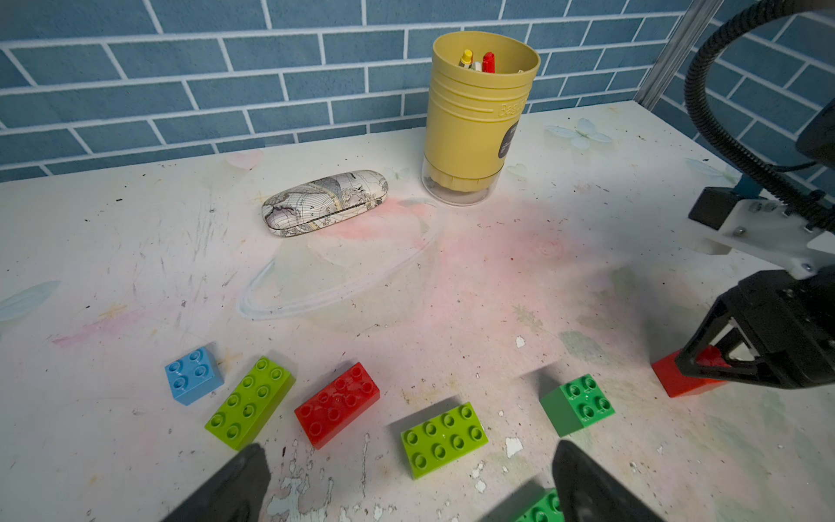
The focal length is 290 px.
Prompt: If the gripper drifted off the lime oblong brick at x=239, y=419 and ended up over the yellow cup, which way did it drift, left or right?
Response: Right.

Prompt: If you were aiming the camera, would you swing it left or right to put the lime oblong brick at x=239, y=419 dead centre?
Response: Left.

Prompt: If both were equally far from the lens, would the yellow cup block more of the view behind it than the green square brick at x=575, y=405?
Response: Yes.

